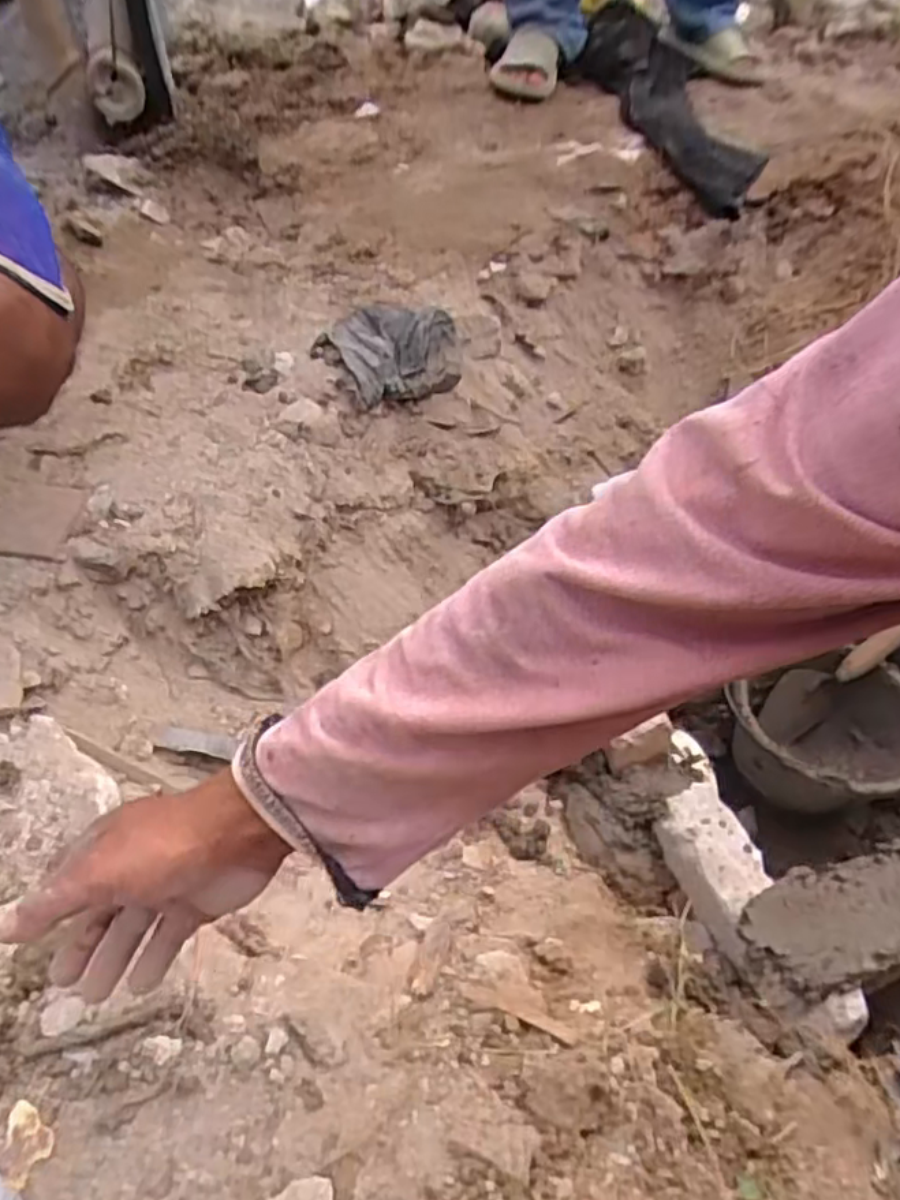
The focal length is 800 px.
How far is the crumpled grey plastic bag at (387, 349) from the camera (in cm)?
97.8
